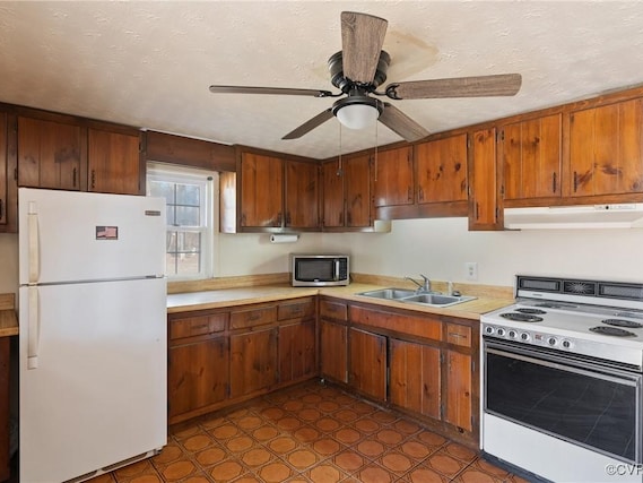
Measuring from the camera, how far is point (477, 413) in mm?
2411

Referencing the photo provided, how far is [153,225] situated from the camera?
92.1 inches

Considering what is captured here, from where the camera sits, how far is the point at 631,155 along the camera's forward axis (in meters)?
2.09

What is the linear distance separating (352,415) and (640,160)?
256cm

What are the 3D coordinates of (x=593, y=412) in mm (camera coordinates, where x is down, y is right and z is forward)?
(895, 1428, 1924)

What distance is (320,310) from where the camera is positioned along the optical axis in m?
3.50

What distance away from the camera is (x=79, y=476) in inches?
82.2

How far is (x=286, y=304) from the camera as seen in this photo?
3.28m

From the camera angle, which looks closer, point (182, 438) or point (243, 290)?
point (182, 438)

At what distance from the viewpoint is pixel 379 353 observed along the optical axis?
2.99 meters

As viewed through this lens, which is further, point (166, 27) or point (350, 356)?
point (350, 356)

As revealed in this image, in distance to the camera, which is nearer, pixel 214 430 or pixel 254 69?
pixel 254 69

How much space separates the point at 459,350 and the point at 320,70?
1.99 m

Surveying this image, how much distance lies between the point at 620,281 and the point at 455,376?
1206mm

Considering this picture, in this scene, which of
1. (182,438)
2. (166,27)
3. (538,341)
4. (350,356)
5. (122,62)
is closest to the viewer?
(166,27)

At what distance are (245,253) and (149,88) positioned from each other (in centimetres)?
196

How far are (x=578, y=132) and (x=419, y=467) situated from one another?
90.7 inches

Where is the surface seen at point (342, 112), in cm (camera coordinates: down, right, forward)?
(-56, 9, 157)

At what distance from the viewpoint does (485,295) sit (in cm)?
300

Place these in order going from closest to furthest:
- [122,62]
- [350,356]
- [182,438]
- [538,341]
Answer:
[122,62] → [538,341] → [182,438] → [350,356]

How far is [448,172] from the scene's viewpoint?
2915mm

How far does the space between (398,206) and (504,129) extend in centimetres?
103

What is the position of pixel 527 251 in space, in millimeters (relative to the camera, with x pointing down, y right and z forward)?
(77, 1562, 2776)
